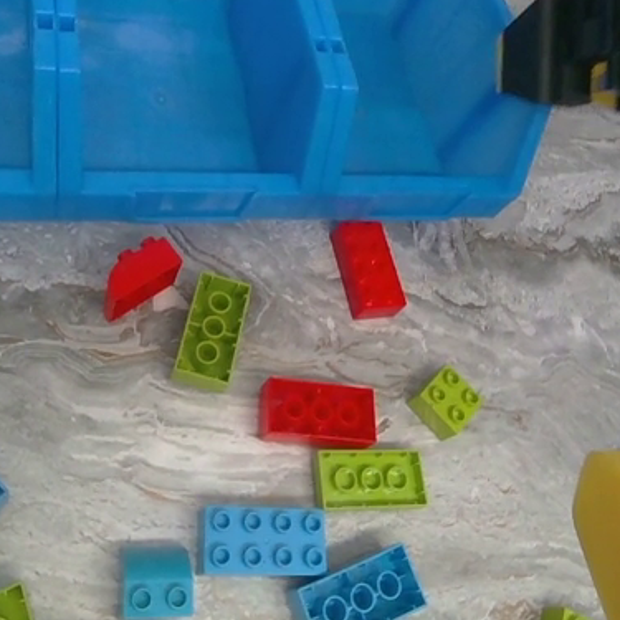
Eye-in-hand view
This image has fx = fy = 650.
Would nudging the camera rightward bring the red wedge at 143,275 closer to the middle of the view?
no
Working left-to-right across the frame, which of the long green brick at 214,329 and the red bar at 369,268 gets handled last, the red bar at 369,268 or the long green brick at 214,329?
the red bar
In the camera's image, would moving the red wedge at 143,275 straight to the left head it toward the red bar at 369,268?
no
Cropping slivers off the image's upper edge, which object is lost sooner, the red bar at 369,268 or the small blue brick at 161,579?
the red bar
To drag a cursor across this photo from the red brick at 318,410 to the small blue brick at 161,579, which way would you move the mouse, left or right?
left
If I put my fingers on the left side of the red brick at 318,410, from the camera's view, are they between the red brick at 318,410 and the small blue brick at 161,579?
yes
